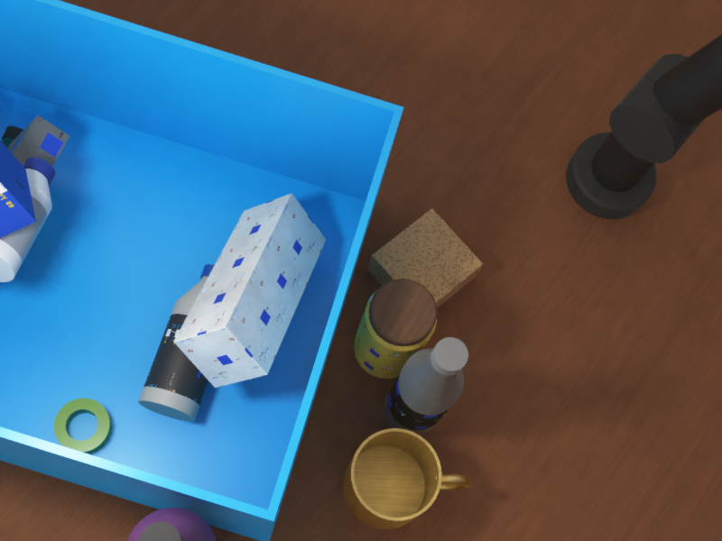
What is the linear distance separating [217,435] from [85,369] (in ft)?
0.510

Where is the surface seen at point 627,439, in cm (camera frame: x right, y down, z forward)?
(28.9, 18.4, 110.9)

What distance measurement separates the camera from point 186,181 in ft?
3.783

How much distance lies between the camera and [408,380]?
95.1 centimetres

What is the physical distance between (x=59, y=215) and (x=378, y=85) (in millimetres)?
401

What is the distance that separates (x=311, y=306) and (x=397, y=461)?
192 millimetres

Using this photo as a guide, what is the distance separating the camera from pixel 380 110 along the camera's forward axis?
3.182 ft

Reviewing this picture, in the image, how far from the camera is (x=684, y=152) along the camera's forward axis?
1236mm

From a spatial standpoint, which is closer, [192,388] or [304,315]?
[192,388]

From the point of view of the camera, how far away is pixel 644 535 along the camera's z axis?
1.076 metres

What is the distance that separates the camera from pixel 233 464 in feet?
3.457

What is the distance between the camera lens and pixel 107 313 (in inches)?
43.04

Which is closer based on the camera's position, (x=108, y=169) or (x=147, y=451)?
(x=147, y=451)

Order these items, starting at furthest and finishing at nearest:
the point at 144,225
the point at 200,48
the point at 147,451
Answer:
the point at 144,225 → the point at 147,451 → the point at 200,48

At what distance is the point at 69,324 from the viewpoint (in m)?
1.085

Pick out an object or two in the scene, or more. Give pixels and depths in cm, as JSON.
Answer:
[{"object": "jar", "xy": [394, 326], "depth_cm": 97.6}, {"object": "bottle", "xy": [427, 387], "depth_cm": 93.1}]

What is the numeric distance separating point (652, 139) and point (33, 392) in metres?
0.682

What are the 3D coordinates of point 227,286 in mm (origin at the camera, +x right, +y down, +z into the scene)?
(-129, 15, 987)
